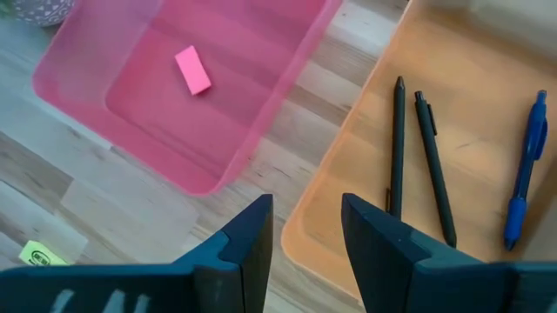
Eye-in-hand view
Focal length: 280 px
| fingertip offset to the yellow-green eraser at (36, 255) (cm) | left by 26.7, down by 14.1, forward by 14.0 |
| fingertip offset to the orange bin at (480, 75) (cm) | right by 17.4, up by 3.6, forward by 17.7 |
| fingertip offset to the pink eraser at (194, 73) (cm) | left by 10.0, up by 3.5, forward by 19.9 |
| fingertip offset to the pink bin at (109, 77) (cm) | left by 19.6, up by 3.0, forward by 21.3 |
| left or right from the fingertips to the blue pen at (536, 129) | right |
| fingers to the blue pen at (536, 129) forward along the gripper's pointing direction (cm) | 14.2 |
